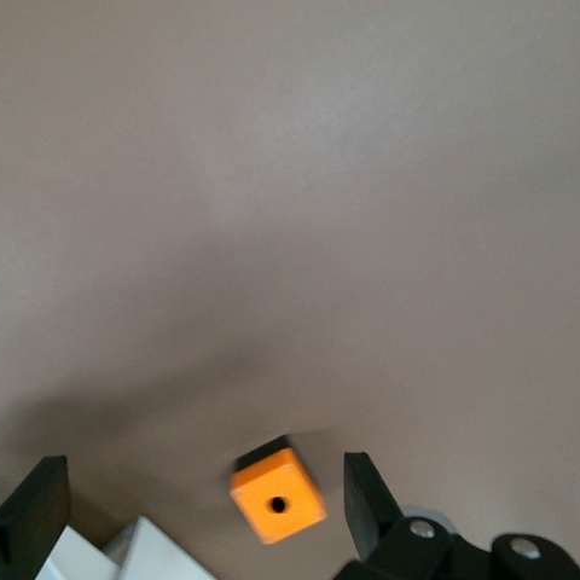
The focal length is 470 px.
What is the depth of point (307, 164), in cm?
48.4
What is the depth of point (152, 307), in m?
0.53
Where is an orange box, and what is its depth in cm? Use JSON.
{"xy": [276, 494], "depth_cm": 49.6}
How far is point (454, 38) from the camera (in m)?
0.45
